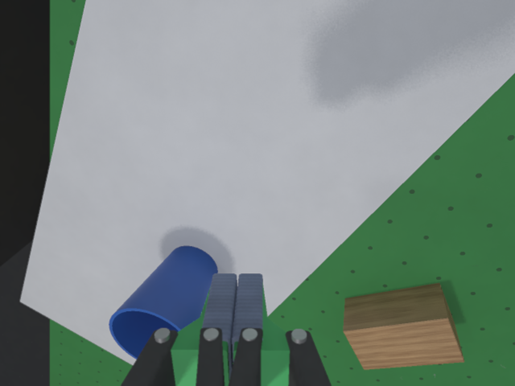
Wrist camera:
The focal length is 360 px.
### Left or right: where is the cup relative to the jaws?
A. left
B. right
A

### If I wanted my jaws lined up with the block, how far would I slide sideways?
A. 126 mm to the right
B. 126 mm to the left
A

### In gripper-forward terms, how far away is the block from the tips?
A. 115 mm
B. 212 mm
C. 62 mm
D. 34 mm
A

### Could you estimate how far pixel x=142, y=187 is from the fingertips of the gripper?
A. 227 mm
B. 123 mm
A

### Is it an upward or downward move in the gripper's image to point at the block?
A. down
B. up
A

### What's the gripper-frame vertical offset between the gripper's line and pixel x=243, y=17?
A. 106 mm up
B. 106 mm down
A

### State the distance between the gripper fingertips and pixel x=83, y=270.
A. 169 mm
B. 355 mm
B

